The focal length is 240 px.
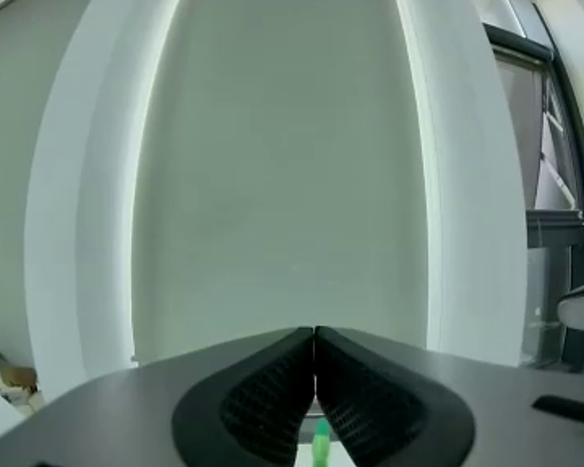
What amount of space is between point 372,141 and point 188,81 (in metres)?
0.566

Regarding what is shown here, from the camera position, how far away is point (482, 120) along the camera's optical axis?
1.291 feet

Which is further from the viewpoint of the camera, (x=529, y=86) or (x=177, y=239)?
(x=529, y=86)

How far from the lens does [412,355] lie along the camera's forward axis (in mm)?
78

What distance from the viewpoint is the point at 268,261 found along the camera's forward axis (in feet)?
2.010

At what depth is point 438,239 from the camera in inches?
21.78

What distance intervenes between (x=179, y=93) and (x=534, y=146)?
4.942ft

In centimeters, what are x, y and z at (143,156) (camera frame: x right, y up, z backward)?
(-43.1, 21.3, -63.5)

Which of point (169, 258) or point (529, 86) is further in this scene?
point (529, 86)

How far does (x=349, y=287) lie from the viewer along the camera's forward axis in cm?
60.0

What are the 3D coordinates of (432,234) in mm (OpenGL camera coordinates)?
(360, -7, -572)

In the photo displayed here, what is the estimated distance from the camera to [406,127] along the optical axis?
59.1 centimetres

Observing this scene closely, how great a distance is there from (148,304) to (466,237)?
32.06 inches

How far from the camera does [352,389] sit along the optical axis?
0.272 feet

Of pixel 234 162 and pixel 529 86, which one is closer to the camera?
pixel 234 162

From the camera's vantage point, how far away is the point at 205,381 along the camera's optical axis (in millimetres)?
68

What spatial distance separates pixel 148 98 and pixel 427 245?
3.005 feet

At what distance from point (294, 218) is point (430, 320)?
0.449 meters

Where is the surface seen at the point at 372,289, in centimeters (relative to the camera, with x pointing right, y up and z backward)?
(20.1, -14.5, -59.6)

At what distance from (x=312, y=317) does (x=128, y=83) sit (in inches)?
31.82

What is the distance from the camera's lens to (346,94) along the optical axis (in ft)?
1.971
